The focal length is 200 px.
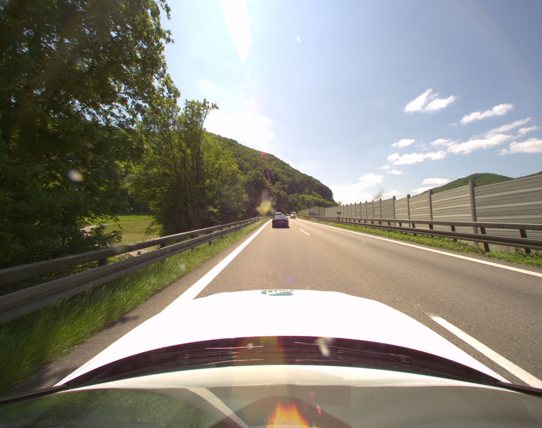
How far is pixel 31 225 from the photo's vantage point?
3.43 metres

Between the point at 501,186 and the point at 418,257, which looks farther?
the point at 501,186

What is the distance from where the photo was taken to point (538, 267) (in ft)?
18.3

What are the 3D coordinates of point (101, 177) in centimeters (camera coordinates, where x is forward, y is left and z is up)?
(581, 497, 101)

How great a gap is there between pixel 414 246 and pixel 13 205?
12460 mm

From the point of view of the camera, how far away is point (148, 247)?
16.6 ft

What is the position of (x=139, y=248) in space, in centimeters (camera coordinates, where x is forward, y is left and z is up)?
(473, 315, -82)

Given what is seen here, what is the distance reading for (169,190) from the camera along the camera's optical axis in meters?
19.2

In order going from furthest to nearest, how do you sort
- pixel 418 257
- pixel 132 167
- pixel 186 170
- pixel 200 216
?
pixel 200 216
pixel 186 170
pixel 132 167
pixel 418 257

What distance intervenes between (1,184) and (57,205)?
761 mm

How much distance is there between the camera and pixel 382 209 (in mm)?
24316

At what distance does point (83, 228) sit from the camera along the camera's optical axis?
4276mm

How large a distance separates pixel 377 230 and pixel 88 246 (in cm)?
1593

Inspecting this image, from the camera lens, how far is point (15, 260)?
10.7 ft

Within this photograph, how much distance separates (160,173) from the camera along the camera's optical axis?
738 inches

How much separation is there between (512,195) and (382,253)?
6.06 meters

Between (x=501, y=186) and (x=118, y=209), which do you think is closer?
(x=118, y=209)

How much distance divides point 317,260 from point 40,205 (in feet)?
20.9

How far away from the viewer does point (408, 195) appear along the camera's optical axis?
1784 centimetres

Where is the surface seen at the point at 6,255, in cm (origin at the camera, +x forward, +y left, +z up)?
(299, 395, -63)

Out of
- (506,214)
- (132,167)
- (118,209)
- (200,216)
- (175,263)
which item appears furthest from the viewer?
(200,216)

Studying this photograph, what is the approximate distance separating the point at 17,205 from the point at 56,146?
1.51m

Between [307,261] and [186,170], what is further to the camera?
[186,170]
